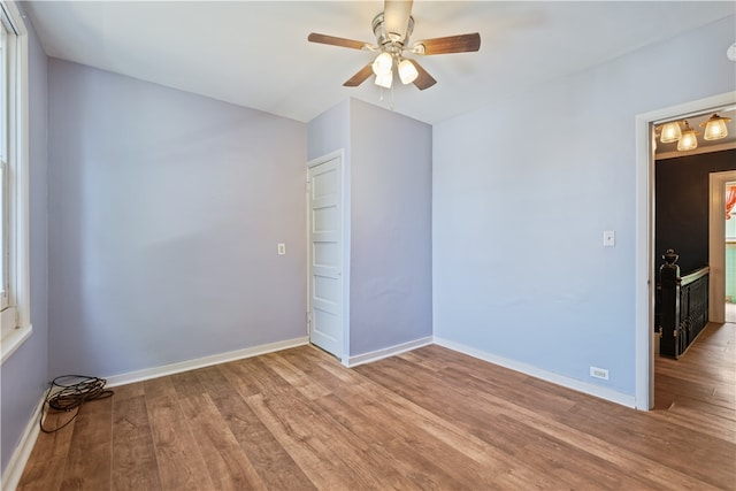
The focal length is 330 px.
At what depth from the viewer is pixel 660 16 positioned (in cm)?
203

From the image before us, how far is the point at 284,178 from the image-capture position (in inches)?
146

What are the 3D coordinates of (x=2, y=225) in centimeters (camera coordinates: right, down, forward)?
(-210, -11, 189)

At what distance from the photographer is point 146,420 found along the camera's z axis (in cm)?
225

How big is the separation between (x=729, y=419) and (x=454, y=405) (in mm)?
1791

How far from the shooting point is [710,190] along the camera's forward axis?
4.65 m

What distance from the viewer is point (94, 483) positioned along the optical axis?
5.48ft

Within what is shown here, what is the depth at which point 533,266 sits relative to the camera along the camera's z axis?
3020 mm

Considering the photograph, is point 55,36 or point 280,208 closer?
point 55,36

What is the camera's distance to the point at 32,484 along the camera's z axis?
1.65 metres

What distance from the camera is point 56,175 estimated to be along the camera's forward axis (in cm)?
253

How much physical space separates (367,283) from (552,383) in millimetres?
1861

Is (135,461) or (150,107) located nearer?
(135,461)

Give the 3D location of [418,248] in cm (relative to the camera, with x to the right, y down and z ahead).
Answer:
(58, 4, 382)

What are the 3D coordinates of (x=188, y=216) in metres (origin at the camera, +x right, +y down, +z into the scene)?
(-1.70, -0.27, 3.09)

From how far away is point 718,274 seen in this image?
4.71 meters

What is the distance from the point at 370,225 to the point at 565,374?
2.17 meters

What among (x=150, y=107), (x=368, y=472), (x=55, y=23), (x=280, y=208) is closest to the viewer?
(x=368, y=472)

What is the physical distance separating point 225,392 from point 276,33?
8.89 feet

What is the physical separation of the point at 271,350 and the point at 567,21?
12.4ft

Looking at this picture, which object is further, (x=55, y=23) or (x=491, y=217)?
(x=491, y=217)

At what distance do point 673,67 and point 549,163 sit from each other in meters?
0.95

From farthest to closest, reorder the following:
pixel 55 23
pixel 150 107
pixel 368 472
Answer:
pixel 150 107 → pixel 55 23 → pixel 368 472
